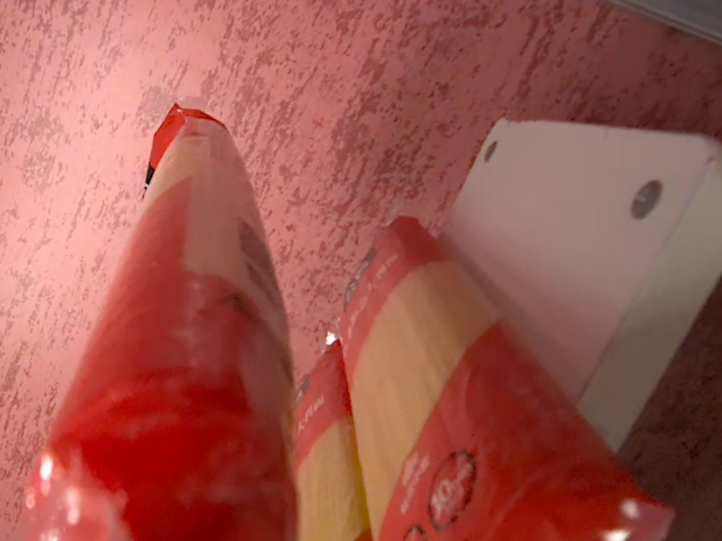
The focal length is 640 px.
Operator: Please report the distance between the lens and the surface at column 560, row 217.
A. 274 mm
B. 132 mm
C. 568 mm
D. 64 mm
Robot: A.
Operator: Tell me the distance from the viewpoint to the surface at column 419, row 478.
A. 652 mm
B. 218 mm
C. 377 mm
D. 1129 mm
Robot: B.
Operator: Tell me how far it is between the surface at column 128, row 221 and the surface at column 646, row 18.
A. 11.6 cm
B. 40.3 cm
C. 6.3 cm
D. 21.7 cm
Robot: B.
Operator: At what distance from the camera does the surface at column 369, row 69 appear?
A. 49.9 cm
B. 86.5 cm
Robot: A.
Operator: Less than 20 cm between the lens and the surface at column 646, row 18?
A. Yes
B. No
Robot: B.
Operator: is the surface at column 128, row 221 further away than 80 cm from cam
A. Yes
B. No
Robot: B.
